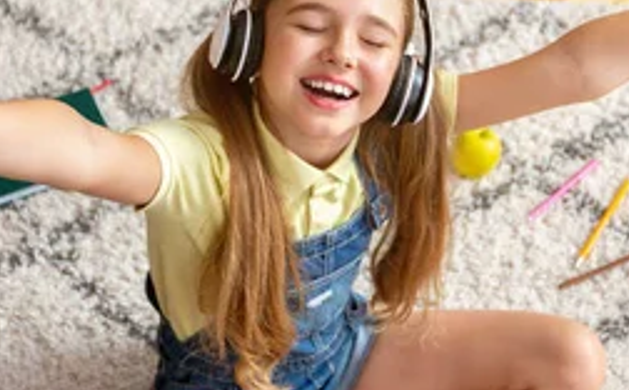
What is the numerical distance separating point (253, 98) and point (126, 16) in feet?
2.42

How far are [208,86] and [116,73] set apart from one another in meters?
0.66

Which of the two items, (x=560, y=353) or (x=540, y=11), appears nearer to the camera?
(x=560, y=353)

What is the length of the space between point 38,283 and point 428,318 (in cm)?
52

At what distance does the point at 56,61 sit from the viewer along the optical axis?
180cm

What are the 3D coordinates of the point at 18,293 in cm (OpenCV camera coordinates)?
(-37, 12, 159)

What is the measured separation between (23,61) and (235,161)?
77 cm

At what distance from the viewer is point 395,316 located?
136cm

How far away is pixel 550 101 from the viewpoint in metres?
1.27

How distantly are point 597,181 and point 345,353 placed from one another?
0.52 metres

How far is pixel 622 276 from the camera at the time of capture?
1629mm

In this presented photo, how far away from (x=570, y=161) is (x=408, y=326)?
0.46 m

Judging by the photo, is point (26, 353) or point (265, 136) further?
point (26, 353)

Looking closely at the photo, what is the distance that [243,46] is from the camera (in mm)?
1086

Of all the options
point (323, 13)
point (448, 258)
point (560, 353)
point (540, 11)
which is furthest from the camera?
point (540, 11)

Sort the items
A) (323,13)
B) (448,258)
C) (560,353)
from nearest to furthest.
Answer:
(323,13) → (560,353) → (448,258)

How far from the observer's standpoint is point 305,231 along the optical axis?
3.96ft

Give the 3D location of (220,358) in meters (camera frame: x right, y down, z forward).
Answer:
(-0.09, 0.16, 1.26)

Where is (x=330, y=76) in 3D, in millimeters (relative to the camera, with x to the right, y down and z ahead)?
(14, -103, 1099)

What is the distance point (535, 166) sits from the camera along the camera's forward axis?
1.72m

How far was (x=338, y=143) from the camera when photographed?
1197 millimetres

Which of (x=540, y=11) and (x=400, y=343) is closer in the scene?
(x=400, y=343)

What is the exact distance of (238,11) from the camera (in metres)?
1.09
